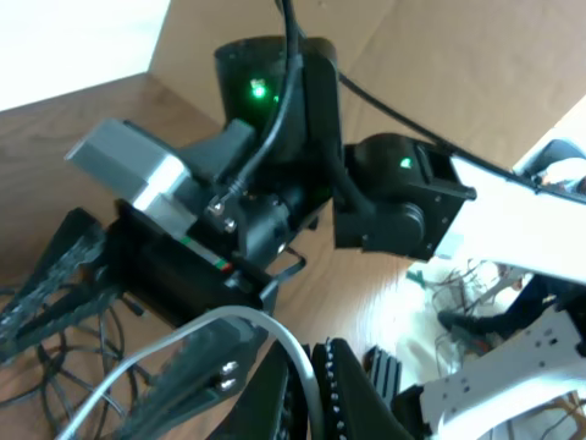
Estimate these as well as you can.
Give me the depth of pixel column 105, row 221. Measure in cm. 61.4 cm.
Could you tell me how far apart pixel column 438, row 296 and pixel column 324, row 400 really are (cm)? 284.9 cm.
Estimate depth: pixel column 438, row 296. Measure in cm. 269.9 cm.
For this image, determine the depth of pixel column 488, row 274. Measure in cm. 320.6 cm.
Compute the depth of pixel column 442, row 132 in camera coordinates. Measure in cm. 83.7 cm.
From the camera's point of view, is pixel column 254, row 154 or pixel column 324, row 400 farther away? Pixel column 254, row 154.
